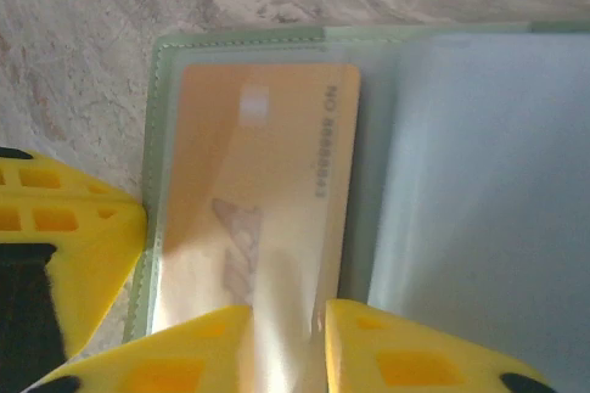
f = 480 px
Lateral avoidance of the pale leaf at (515, 219): which direction should the gripper move?
left
To bring the pale leaf at (515, 219) to the tan card at (260, 183), is the motion to the right or to the left in the image?
left
